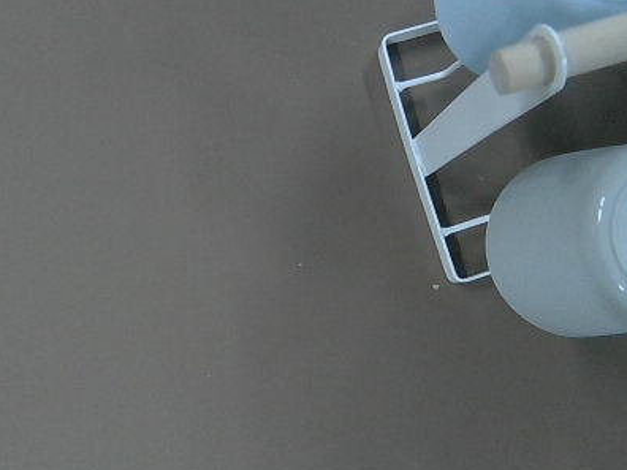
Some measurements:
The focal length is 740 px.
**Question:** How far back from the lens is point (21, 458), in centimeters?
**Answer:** Maybe 36.0 centimeters.

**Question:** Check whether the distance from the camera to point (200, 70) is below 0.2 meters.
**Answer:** No

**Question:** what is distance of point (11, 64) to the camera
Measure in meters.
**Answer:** That's 0.375 meters.

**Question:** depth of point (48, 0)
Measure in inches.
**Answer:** The depth is 14.9 inches.

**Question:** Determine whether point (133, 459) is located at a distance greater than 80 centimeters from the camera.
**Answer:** No

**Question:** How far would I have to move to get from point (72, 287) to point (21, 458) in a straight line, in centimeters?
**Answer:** I get 9.0 centimeters.

